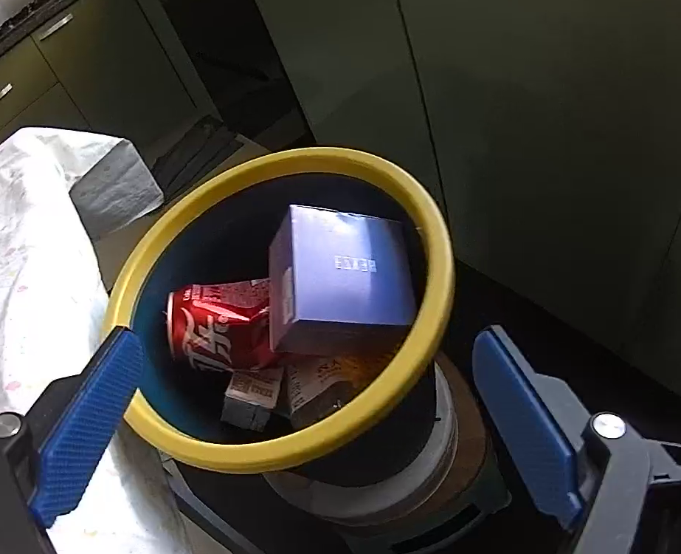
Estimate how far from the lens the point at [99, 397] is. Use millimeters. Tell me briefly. The estimated depth of the point at [99, 397] from the camera is 89 mm.
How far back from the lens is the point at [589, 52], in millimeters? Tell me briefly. Relative to the camera, the point at [589, 52] sits at a depth of 367 mm.
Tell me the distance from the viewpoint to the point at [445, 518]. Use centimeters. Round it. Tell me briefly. The point at [445, 518] has a depth from the camera of 50 cm.
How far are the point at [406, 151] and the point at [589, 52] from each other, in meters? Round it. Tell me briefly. Taking depth into account, the point at [406, 151] and the point at [589, 52] are 0.45 m apart.
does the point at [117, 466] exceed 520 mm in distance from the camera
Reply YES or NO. NO
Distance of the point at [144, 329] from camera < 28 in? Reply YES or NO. YES
